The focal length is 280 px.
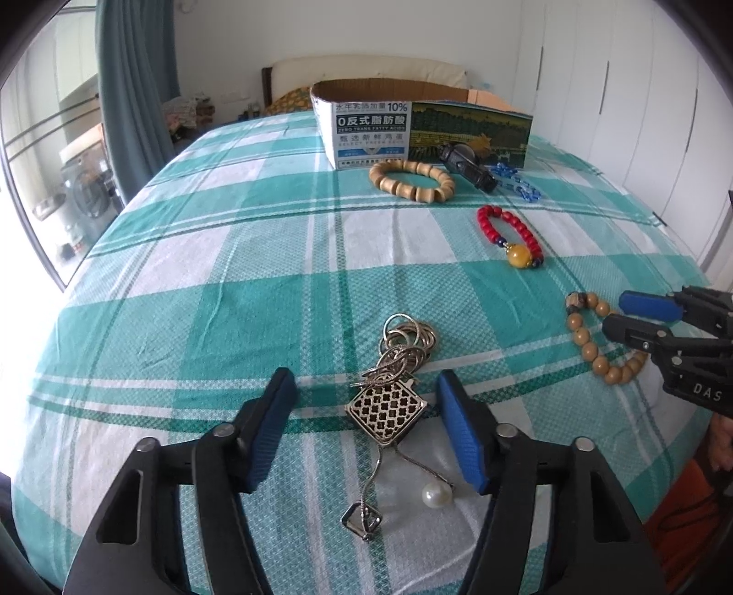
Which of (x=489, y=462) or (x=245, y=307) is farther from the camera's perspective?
(x=245, y=307)

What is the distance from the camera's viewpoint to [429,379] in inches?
4.89

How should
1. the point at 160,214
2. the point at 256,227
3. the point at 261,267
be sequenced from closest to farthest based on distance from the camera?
the point at 261,267
the point at 256,227
the point at 160,214

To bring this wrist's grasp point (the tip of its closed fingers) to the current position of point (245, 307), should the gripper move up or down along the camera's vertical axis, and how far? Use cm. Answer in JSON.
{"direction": "up", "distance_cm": 3.2}

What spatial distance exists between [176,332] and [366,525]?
0.459 ft

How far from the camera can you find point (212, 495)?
0.047 metres

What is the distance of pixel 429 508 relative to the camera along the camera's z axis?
0.278 ft

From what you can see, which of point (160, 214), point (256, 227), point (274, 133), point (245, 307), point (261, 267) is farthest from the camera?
point (274, 133)

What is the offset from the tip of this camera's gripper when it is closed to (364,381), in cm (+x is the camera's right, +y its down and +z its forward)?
(0.1, 0.0, -0.8)

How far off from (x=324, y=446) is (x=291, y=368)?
0.041 m

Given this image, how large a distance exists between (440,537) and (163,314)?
0.624 feet

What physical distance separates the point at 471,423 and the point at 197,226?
0.255 metres

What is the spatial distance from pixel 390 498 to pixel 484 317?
10.7 centimetres

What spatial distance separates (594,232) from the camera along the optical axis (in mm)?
226

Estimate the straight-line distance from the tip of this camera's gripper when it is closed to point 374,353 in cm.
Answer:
1.3

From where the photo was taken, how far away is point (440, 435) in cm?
10.6

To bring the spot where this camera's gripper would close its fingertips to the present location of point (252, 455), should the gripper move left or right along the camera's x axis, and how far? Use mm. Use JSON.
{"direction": "left", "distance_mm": 31}

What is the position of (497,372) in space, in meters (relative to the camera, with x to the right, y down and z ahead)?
(0.065, 0.034, 0.125)

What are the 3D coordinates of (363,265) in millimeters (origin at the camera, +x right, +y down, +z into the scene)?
(0, -24, 178)

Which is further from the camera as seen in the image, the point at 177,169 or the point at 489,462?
the point at 177,169

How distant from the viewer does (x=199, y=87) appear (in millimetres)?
1567

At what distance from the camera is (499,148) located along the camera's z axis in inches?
11.66

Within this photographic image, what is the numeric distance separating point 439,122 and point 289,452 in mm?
330

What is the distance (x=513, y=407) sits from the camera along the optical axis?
112 millimetres

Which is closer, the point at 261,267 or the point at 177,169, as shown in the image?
the point at 261,267

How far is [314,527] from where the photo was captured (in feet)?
0.261

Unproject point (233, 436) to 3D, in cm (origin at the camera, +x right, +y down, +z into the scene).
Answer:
(-3.8, 3.9, 6.9)
